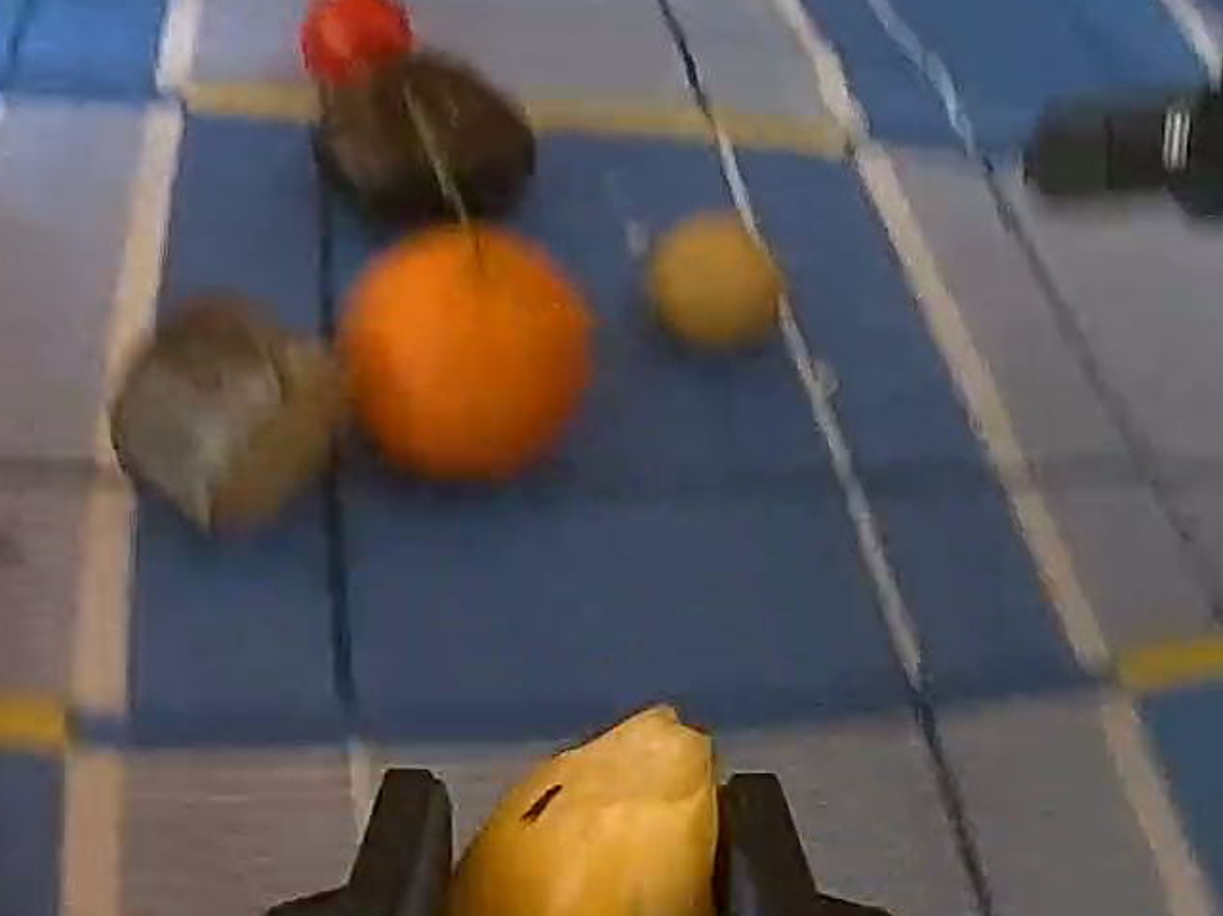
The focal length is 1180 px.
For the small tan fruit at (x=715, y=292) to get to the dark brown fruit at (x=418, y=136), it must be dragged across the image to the left.
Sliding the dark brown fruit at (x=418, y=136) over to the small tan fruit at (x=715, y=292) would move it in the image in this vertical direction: down.
